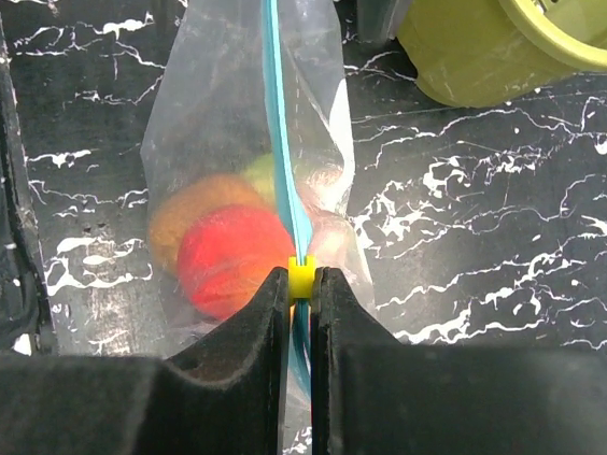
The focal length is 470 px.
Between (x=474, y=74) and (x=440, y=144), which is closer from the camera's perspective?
(x=474, y=74)

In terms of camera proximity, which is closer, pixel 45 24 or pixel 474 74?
pixel 474 74

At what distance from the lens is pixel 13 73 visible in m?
0.348

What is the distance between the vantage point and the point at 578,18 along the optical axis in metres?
0.419

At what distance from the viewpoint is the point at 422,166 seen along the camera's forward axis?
0.403 metres

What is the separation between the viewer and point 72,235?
0.350m

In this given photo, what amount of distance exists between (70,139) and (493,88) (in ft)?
1.031

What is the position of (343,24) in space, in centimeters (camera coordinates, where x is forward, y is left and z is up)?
(39.5, -3.5, 17.4)

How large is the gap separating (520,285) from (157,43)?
0.371 m

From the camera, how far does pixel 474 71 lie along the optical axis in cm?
32.2

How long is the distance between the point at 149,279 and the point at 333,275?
254 mm

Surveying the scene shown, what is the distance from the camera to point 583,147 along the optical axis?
0.435 m

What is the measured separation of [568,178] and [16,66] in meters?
0.475

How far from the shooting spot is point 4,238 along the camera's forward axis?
34.4 cm

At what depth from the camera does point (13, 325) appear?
341 millimetres

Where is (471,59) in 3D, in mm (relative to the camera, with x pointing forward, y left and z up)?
(311, -116, 115)

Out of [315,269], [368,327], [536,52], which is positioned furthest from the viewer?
[536,52]

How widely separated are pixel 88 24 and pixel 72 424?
0.396 m

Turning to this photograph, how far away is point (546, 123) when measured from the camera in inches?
16.88

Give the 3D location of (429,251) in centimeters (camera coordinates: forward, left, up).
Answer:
(40.0, -11.0, -2.1)

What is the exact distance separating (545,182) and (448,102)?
128 millimetres

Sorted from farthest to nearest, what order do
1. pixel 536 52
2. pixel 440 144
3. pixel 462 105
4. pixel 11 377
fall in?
pixel 440 144 → pixel 462 105 → pixel 536 52 → pixel 11 377

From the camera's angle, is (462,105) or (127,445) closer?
(127,445)
